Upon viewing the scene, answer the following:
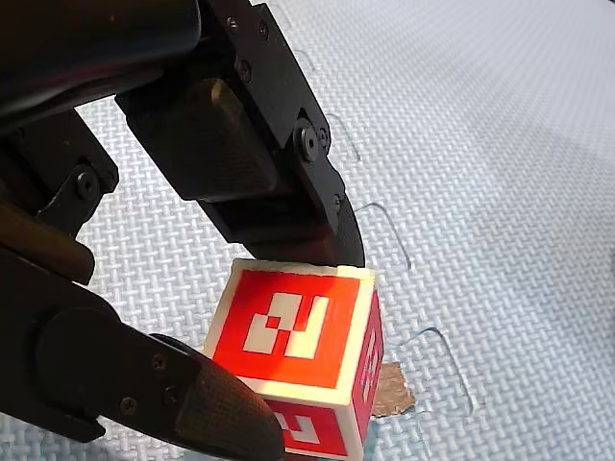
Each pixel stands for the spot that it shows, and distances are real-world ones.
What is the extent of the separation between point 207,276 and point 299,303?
6.5 cm

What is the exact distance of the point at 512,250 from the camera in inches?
8.90

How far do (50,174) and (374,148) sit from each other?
0.161 metres

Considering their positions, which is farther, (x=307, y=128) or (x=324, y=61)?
(x=324, y=61)

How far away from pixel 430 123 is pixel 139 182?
0.432 feet

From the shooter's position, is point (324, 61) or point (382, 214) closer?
point (382, 214)

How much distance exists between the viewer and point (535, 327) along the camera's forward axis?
0.201m

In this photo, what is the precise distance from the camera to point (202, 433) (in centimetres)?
10.1

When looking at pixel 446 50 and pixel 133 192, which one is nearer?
pixel 133 192

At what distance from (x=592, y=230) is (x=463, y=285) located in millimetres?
80

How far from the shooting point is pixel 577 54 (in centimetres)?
37.9

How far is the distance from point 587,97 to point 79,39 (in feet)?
1.126

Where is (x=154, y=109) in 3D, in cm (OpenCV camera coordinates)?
(-2.0, -2.6, 10.9)

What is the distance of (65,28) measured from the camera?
71 millimetres

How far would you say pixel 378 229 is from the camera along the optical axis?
0.735ft

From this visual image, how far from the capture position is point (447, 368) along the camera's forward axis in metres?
0.187

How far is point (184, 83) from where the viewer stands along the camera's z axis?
0.348 ft

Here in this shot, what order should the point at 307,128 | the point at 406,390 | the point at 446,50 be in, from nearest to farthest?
1. the point at 307,128
2. the point at 406,390
3. the point at 446,50

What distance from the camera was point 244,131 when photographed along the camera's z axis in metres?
0.111

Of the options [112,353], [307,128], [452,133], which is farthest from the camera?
[452,133]

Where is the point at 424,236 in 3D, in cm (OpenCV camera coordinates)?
(5.3, -0.8, 22.4)

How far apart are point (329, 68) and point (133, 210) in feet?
0.439

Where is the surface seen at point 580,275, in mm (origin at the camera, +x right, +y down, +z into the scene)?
(117, 6, 221)
